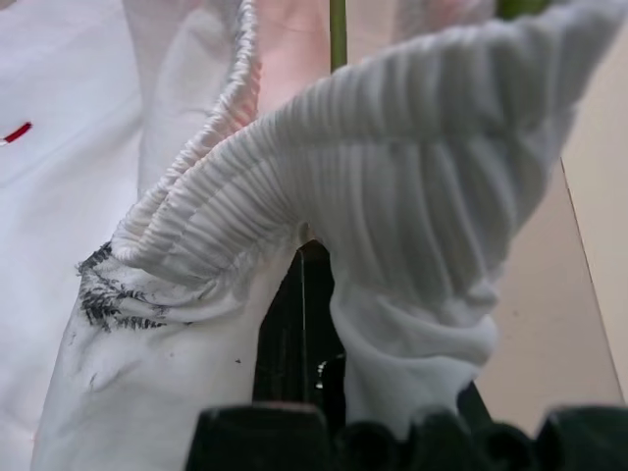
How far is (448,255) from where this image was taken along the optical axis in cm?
7.9

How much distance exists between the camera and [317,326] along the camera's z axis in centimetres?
7.2

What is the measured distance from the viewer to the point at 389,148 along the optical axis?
78 millimetres

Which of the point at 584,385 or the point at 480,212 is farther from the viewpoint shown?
the point at 584,385

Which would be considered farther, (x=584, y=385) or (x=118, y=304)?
(x=584, y=385)

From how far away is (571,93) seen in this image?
6.8cm

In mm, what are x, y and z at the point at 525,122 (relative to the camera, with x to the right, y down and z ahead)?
(38, -20, 68)

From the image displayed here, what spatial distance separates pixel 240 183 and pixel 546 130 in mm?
58

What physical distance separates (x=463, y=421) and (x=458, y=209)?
3.8 cm

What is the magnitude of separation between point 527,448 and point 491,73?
58mm

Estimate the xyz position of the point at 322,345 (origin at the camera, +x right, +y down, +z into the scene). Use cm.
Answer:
(0.2, 2.0, 6.8)

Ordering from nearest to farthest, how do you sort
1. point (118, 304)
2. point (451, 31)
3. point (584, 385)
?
1. point (451, 31)
2. point (118, 304)
3. point (584, 385)

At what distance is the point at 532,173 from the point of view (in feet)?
0.242

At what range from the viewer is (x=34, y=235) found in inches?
6.83

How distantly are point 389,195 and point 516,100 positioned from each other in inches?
1.10

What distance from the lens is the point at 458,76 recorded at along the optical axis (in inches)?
2.59

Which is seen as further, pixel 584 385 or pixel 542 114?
pixel 584 385

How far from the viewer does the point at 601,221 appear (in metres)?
0.287

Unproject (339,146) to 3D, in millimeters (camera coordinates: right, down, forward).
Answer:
(6, -19, 85)

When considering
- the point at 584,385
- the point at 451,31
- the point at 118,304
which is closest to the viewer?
the point at 451,31

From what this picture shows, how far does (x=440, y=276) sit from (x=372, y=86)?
4.1 centimetres

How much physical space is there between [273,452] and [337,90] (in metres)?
0.069

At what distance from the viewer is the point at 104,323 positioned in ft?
0.313
